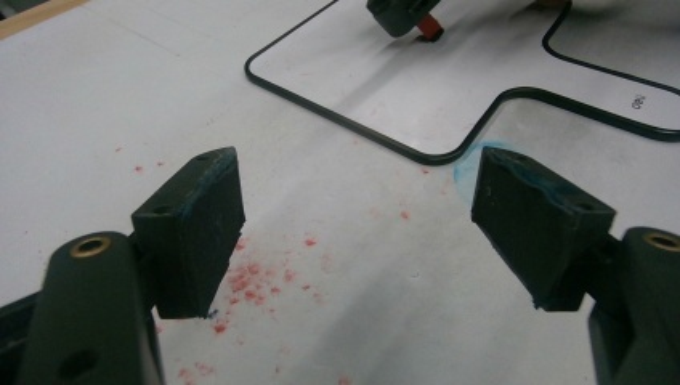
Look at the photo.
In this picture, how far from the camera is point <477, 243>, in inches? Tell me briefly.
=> Approximately 6 inches.
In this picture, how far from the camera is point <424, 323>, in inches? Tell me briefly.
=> Approximately 5 inches.
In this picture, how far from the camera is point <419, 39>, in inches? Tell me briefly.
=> Approximately 10 inches.
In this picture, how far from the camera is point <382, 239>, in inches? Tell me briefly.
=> Approximately 6 inches.
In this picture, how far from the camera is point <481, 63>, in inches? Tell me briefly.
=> Approximately 9 inches.
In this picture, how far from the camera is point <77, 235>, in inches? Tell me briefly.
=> Approximately 7 inches.
